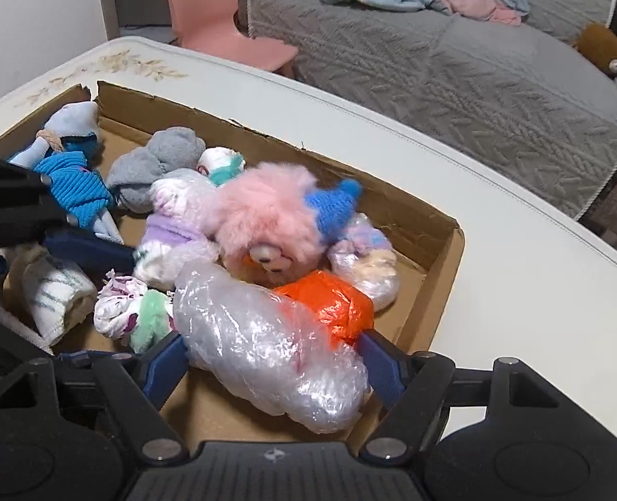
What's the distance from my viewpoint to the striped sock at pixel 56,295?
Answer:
The depth is 15.0 centimetres.
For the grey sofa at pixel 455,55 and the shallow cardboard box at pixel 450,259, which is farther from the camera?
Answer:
That would be the grey sofa.
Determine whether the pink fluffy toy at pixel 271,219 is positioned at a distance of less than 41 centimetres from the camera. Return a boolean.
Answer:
True
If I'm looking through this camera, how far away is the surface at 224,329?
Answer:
The surface at 224,329 sits about 11.4 centimetres away.
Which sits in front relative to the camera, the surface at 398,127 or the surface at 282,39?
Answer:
Pretty sure it's the surface at 398,127.
